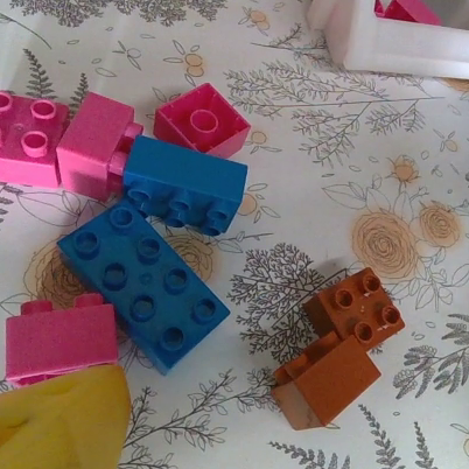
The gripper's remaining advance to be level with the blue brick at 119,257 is 0.08 meters.
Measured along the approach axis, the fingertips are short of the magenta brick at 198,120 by 0.14 meters.
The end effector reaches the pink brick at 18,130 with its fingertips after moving 0.11 meters left, 0.02 meters up and 0.11 meters forward.
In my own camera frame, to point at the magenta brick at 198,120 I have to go up.
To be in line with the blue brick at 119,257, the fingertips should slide 0.07 meters left.
